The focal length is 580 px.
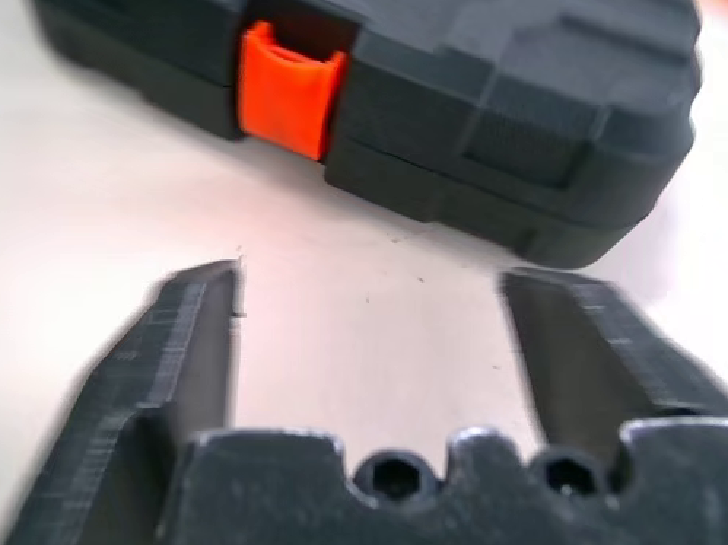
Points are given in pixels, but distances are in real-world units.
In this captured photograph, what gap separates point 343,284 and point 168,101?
0.092 metres

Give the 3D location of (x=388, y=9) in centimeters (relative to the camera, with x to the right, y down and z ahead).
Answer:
(0.7, -7.4, 16.1)

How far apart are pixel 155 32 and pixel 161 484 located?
0.492 feet

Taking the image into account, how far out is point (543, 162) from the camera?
159mm

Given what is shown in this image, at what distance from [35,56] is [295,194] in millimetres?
123

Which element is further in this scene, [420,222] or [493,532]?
[420,222]

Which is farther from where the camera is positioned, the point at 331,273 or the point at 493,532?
the point at 331,273

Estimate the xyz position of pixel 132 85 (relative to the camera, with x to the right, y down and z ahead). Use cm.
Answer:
(-8.4, -6.8, 20.2)

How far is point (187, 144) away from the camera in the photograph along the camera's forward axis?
0.661 ft

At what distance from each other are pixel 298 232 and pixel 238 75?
0.052 meters

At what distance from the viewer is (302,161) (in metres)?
0.203

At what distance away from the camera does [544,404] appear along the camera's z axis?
9.5 centimetres

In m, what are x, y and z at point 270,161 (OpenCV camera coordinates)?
(-0.033, -0.040, 0.201)

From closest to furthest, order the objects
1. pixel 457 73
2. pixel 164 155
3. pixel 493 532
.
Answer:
pixel 493 532
pixel 457 73
pixel 164 155

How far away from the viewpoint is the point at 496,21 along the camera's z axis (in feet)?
0.546

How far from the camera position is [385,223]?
0.637 feet

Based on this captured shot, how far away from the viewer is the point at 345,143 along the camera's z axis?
17.4 cm

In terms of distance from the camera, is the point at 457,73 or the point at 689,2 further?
the point at 689,2

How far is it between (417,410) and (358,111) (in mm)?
86

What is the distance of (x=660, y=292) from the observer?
20.6cm

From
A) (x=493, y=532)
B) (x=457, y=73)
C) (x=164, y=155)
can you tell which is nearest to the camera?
(x=493, y=532)

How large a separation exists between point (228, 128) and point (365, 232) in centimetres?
5.9

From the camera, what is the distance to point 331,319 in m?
0.169
